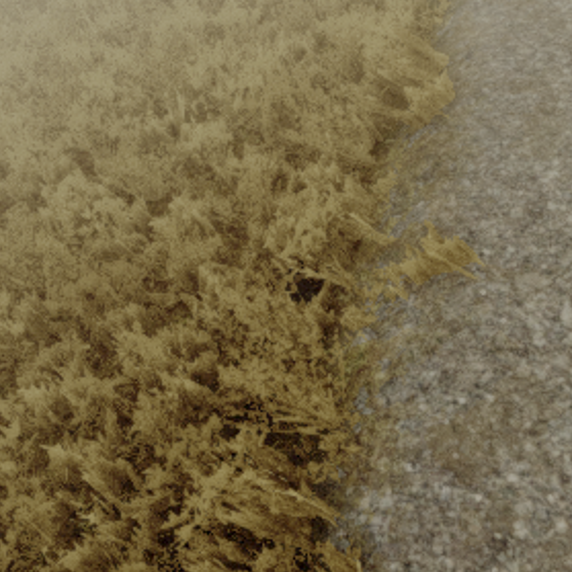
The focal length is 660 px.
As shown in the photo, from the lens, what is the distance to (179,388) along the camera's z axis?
4.26 metres

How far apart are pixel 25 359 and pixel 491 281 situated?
137 inches

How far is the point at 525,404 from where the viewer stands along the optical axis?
337cm

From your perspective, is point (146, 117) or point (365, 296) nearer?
point (365, 296)

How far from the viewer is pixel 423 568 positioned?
3.04 metres

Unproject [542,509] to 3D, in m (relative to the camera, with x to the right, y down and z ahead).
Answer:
(1.15, 0.99, 3.07)

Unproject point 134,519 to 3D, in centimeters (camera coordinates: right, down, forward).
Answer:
(-89, 135, 396)

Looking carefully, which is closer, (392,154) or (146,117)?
(392,154)

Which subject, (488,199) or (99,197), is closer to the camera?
(488,199)

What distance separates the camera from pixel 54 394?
14.7 feet

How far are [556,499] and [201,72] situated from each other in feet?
14.2

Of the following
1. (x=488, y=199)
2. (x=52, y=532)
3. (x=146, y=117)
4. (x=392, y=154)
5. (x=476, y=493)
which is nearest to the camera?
(x=476, y=493)

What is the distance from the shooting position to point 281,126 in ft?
19.6

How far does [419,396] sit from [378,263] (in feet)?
3.86

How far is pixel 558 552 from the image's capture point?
295 cm

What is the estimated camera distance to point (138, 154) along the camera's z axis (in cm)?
608

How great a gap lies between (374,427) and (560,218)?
5.65ft

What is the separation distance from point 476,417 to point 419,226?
147cm

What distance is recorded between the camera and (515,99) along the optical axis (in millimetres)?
4771

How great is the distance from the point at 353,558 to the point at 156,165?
3.59m

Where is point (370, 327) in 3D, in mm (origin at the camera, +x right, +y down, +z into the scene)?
(525, 241, 4161)

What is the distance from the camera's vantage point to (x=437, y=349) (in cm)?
371

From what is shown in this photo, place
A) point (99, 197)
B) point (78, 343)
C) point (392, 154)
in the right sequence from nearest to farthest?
point (78, 343), point (392, 154), point (99, 197)
